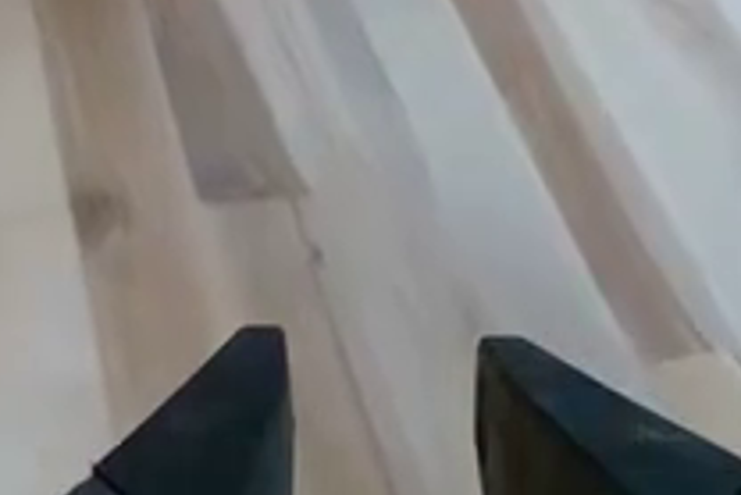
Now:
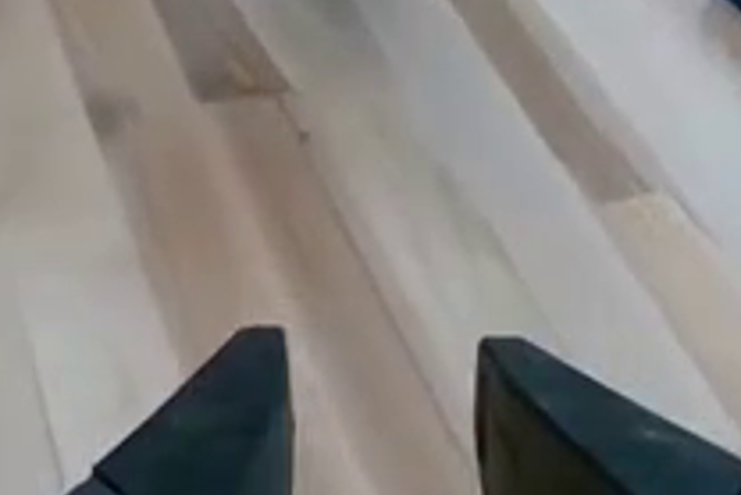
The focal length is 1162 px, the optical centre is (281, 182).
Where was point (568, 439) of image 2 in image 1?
on the gripper
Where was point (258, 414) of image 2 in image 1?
on the gripper
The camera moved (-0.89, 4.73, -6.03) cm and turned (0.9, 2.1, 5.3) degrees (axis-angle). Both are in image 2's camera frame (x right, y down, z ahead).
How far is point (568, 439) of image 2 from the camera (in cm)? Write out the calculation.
Same point in image 1: it moves with the camera, so can't triangulate
Depth ~ 8.1 cm
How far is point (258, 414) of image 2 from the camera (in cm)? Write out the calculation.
Same point in image 1: it moves with the camera, so can't triangulate
Depth ~ 8.6 cm
